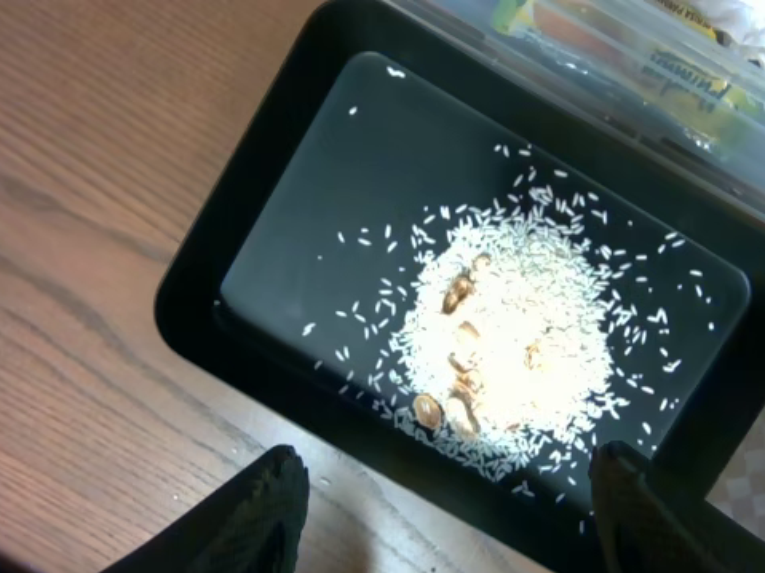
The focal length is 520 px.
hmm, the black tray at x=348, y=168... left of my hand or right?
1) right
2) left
2) left
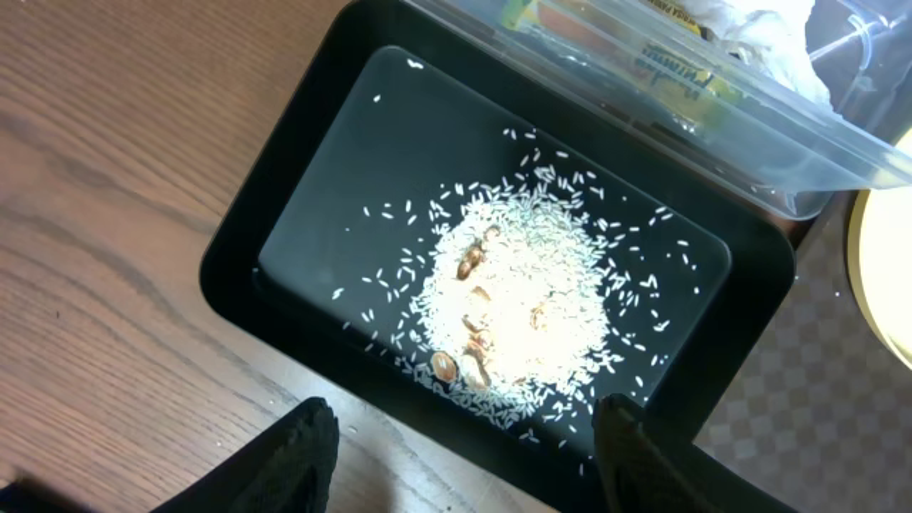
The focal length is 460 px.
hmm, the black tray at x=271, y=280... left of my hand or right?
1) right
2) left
2) left
